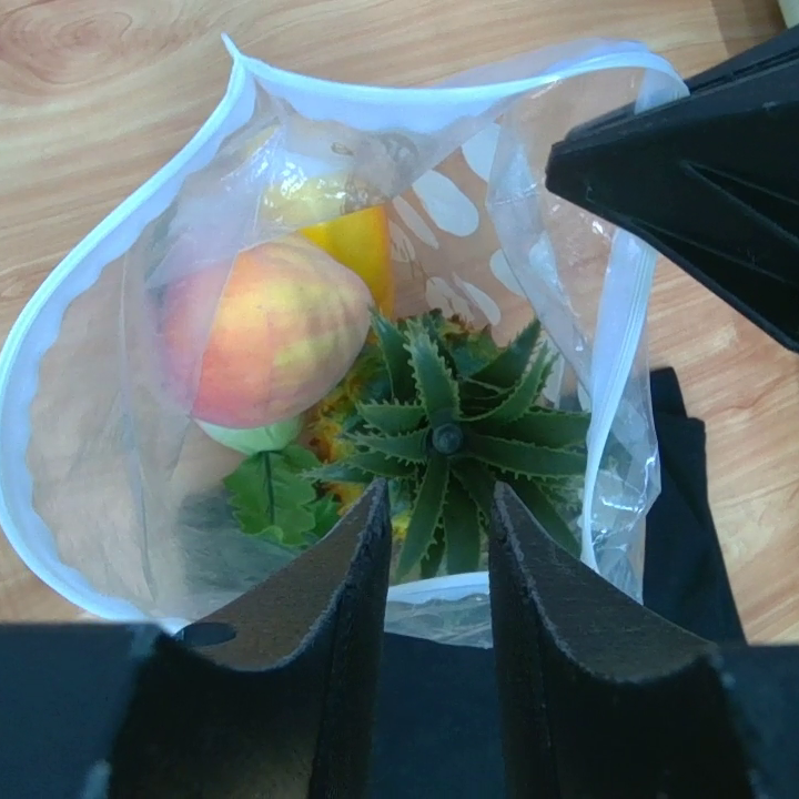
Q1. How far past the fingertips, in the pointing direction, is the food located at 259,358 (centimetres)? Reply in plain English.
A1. 7.3 cm from the fingertips.

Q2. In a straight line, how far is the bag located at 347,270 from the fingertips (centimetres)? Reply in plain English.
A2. roughly 12.7 cm

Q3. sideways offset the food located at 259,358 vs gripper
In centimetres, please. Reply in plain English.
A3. About 5.7 cm to the left, I think.

